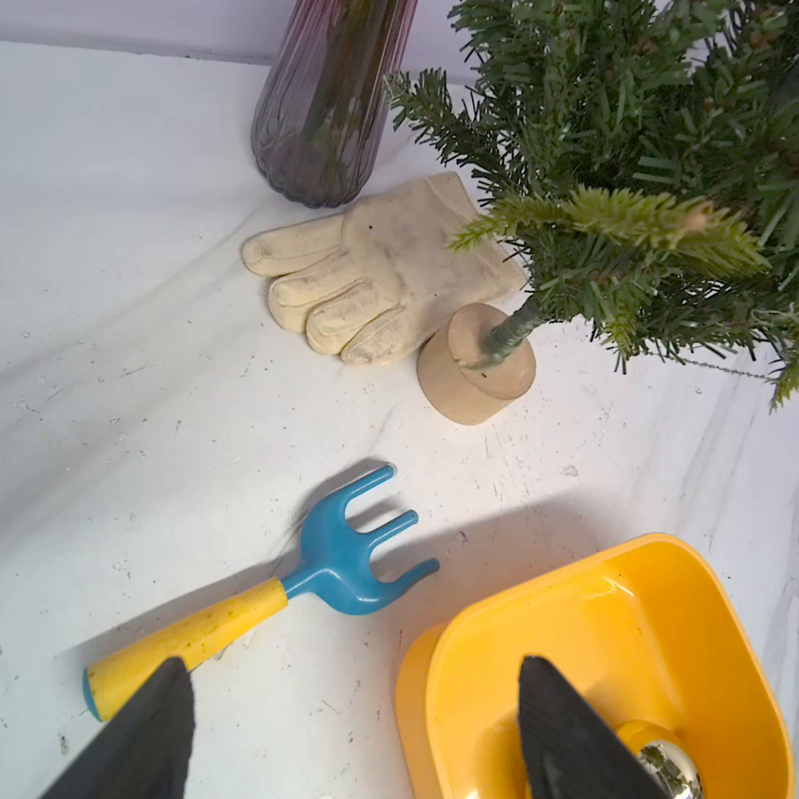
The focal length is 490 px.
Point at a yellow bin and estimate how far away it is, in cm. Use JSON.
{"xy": [433, 657], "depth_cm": 25.0}
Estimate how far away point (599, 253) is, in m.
0.181
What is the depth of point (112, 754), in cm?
6.9
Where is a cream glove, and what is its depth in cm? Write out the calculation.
Position in the image: (379, 270)
Opposite edges: (360, 199), (414, 353)
Span in the image = sqrt((414 - 360)**2 + (353 - 199)**2) = 163 px
Physical span ~ 13.7 cm
Distance = focal length * physical span / span in the image = 490 * 13.7 / 163 = 41.2 cm
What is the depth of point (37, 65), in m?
0.370
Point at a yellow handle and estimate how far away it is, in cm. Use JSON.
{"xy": [279, 588], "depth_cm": 27.5}
